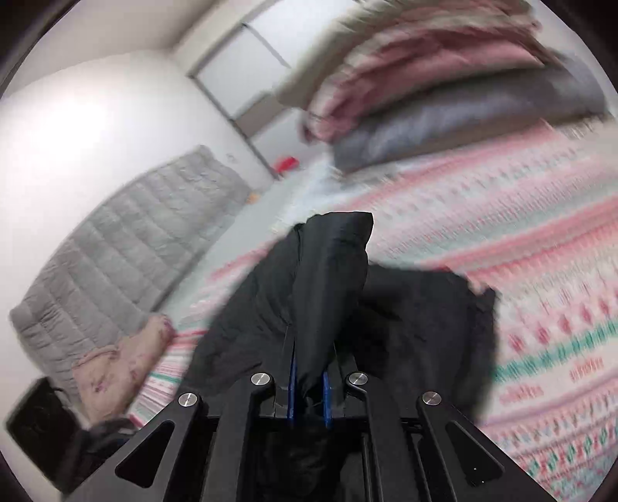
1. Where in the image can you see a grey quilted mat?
(116,262)
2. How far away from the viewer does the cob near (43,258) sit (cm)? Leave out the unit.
not in this picture
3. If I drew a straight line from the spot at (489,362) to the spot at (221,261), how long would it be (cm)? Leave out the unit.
94.7
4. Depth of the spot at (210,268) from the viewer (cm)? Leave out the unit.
97.7
